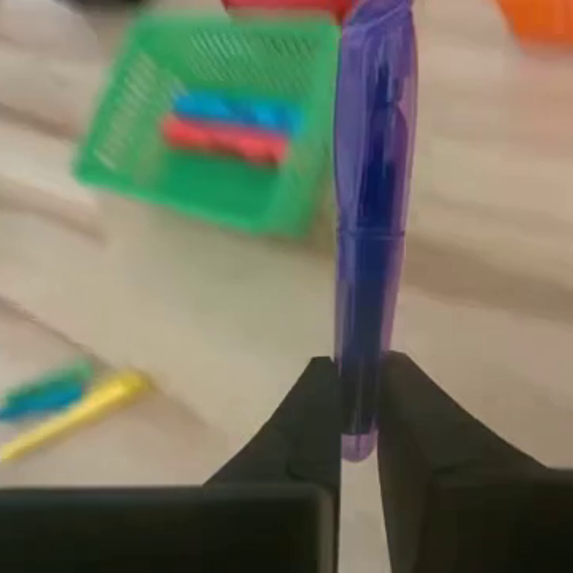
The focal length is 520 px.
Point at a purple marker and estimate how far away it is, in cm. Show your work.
Location: (376, 93)
Endpoints: (339, 229), (403, 231)
Size in the image = sqrt((403 - 339)**2 + (231 - 229)**2) = 64 px
Real size ~ 1.1 cm
Distance = focal length * real size / size in the image = 520 * 1.1 / 64 = 8.9 cm
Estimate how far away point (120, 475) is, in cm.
32.4
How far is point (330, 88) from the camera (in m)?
0.258
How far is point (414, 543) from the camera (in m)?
0.069
